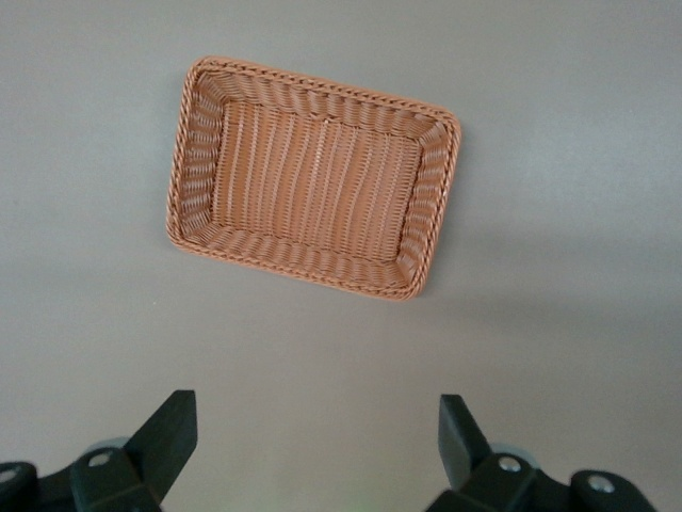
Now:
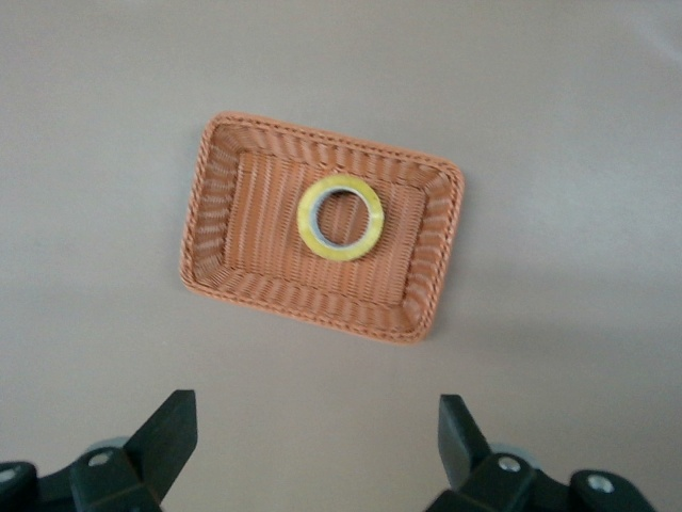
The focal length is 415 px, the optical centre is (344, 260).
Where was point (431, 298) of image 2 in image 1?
[425, 253]
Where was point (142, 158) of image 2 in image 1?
[121, 109]
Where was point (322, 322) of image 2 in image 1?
[314, 279]
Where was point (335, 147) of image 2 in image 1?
[326, 95]
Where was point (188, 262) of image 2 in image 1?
[174, 219]
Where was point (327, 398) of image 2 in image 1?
[321, 355]
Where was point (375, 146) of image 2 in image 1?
[368, 93]
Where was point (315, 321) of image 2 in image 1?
[308, 278]
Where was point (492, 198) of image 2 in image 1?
[490, 150]
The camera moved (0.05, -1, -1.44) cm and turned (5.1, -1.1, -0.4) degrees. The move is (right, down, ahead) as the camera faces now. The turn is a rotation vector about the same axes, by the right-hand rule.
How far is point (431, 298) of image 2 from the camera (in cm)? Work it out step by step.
Match in image 1: (425, 253)
Lens distortion: small
Corrected for the turn = (425, 253) rotated by (-5.1, 1.1, 0.4) degrees = (433, 291)
Parallax in y = 291 - 298 = -7 px, too small to triangulate
Depth by eye ≈ 53.4 cm
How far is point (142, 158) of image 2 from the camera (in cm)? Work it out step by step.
Match in image 1: (121, 109)
Lens distortion: small
Corrected for the turn = (121, 109) rotated by (-5.1, 1.1, 0.4) degrees = (138, 149)
Parallax in y = 149 - 158 = -9 px, too small to triangulate
Depth by eye ≈ 60.7 cm
